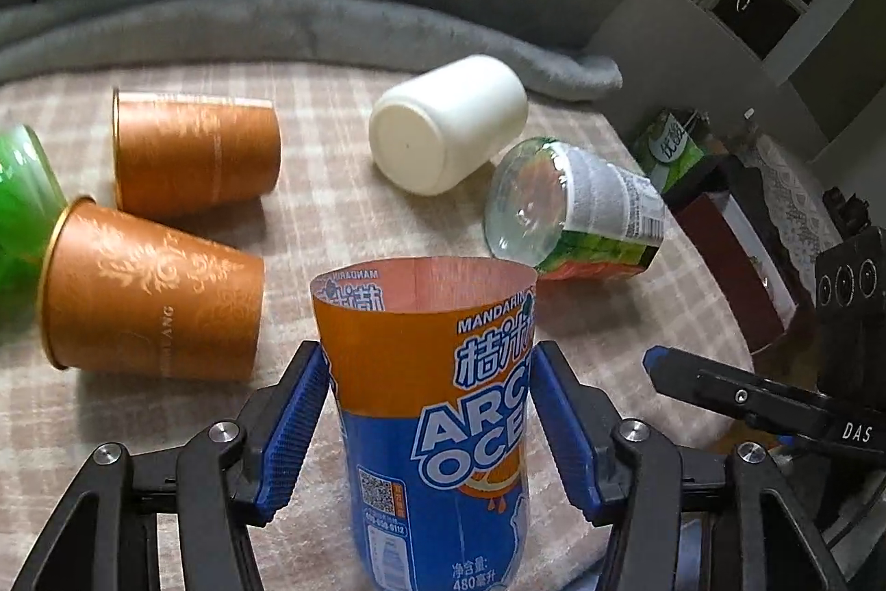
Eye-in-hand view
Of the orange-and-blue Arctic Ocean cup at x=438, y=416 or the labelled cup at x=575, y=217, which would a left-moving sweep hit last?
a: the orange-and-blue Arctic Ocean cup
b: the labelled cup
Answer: a
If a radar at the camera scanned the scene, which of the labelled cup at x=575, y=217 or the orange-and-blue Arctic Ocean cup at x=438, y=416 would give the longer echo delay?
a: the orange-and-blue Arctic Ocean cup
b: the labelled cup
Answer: b
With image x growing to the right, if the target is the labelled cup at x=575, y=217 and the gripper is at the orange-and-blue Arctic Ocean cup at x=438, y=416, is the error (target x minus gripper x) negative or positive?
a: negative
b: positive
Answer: b
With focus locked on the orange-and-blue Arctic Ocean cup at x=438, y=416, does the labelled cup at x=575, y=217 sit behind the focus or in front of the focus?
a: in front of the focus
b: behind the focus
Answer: b
